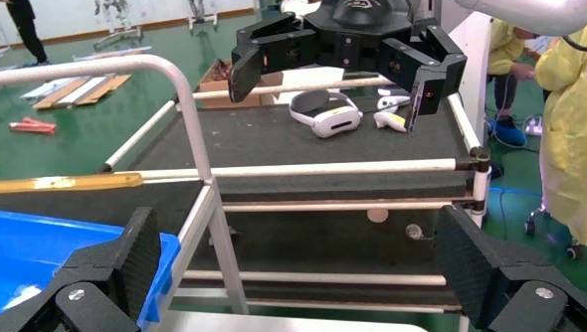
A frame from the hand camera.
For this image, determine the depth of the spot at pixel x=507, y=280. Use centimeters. 11.3
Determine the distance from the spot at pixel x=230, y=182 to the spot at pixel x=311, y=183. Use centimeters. 22.7
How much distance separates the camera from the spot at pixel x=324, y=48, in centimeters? 30.9
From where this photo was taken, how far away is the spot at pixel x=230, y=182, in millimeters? 1190
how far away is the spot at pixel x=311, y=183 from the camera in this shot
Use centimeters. 114.4
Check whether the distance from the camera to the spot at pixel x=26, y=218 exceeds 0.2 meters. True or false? true
